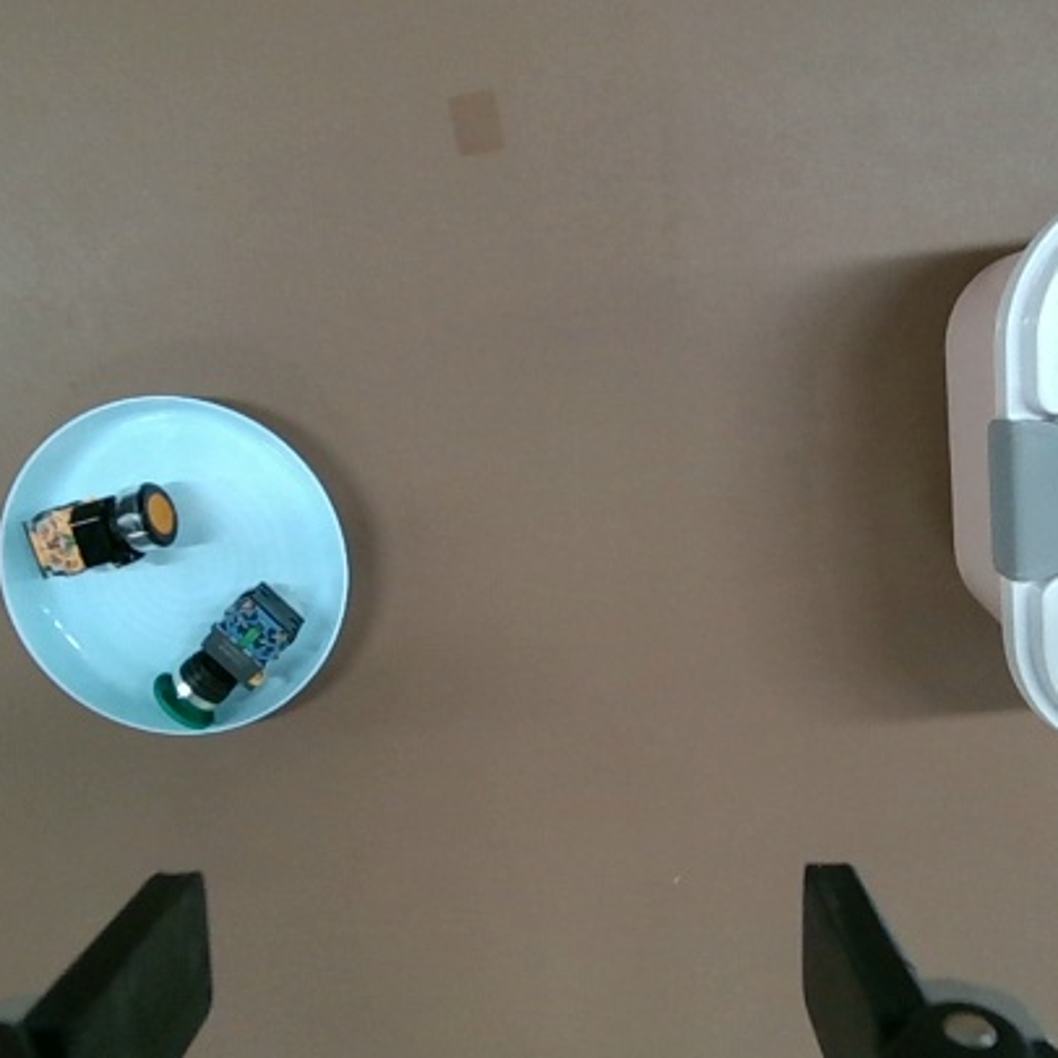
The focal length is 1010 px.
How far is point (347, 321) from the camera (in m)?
0.528
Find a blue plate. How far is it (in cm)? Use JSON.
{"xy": [259, 517], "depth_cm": 54.5}
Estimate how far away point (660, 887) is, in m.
0.587
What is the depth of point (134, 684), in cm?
55.9
